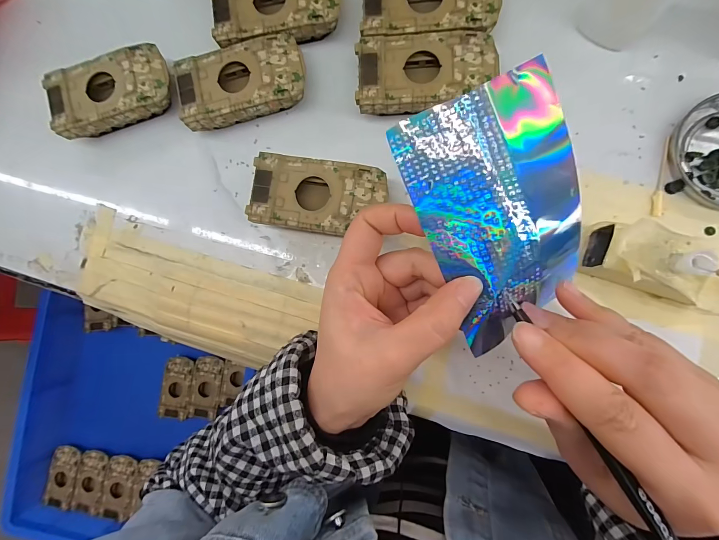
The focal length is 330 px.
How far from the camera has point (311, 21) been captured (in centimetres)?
24.2

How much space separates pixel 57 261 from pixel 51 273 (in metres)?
0.011

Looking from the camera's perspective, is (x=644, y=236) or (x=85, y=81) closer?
(x=644, y=236)

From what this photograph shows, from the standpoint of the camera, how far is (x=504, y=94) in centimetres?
14.8

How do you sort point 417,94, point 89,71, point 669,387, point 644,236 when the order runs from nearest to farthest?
1. point 669,387
2. point 644,236
3. point 417,94
4. point 89,71

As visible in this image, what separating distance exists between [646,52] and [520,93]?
0.591ft

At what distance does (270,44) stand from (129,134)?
14.5 centimetres

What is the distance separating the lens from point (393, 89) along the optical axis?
23.0cm

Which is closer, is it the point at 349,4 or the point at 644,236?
the point at 644,236

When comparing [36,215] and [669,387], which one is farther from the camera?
[36,215]

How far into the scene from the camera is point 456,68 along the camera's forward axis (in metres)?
0.226

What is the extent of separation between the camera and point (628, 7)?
0.210 m

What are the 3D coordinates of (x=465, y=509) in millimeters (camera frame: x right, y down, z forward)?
(80, 180, 247)

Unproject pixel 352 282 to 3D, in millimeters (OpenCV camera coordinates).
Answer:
(-4, 7, 177)

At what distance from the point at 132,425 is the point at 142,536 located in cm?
56.1

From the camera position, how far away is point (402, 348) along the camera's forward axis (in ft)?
0.508

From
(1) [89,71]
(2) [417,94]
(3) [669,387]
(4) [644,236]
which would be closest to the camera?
(3) [669,387]

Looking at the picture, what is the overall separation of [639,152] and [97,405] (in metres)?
0.840

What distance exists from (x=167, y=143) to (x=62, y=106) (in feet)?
0.255

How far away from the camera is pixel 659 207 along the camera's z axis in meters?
0.229

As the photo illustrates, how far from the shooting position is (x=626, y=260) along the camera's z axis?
195 millimetres

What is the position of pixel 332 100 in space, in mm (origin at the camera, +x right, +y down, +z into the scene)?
(-21, -133, 259)

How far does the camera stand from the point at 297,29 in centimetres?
24.5
